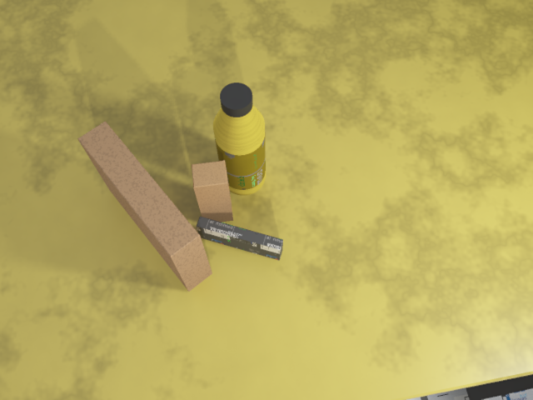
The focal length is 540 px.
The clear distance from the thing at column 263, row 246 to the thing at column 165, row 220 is 14 mm.
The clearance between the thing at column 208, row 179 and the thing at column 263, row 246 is 5 mm.
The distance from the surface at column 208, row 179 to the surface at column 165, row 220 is 66 mm.
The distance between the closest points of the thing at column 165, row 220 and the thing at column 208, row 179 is 28 mm.
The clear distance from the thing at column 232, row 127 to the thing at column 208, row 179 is 9 mm.
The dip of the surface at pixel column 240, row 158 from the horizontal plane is 90 degrees.
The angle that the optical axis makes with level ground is 65 degrees.
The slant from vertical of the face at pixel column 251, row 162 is 0 degrees.
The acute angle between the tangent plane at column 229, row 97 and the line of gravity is 90 degrees.
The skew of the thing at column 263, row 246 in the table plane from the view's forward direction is 73 degrees.
